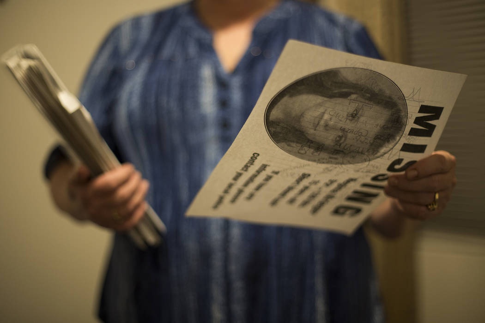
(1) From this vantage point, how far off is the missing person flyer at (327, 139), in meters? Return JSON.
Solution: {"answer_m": 0.412}
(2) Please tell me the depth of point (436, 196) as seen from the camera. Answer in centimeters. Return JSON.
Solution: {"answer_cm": 44.5}
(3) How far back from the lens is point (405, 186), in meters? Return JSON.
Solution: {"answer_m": 0.449}
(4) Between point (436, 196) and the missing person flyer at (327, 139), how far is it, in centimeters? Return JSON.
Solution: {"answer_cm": 14.9}
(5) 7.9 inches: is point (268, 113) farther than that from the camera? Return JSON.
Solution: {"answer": true}
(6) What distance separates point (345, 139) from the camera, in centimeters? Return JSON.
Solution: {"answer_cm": 41.1}
